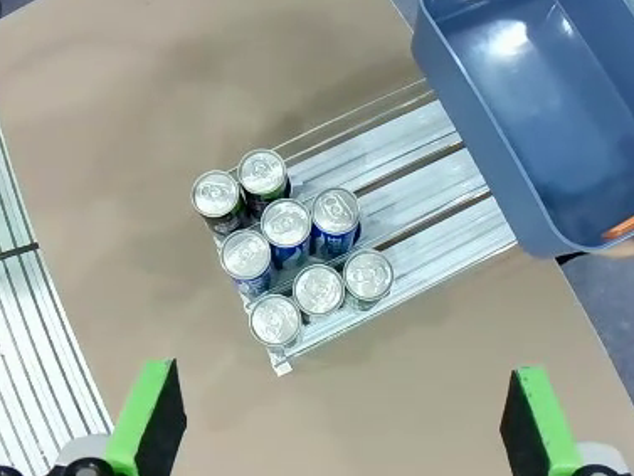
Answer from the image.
- the Pepsi can at (285, 224) how wide
Report lengths in cm. Leave out the unit.
= 4.7
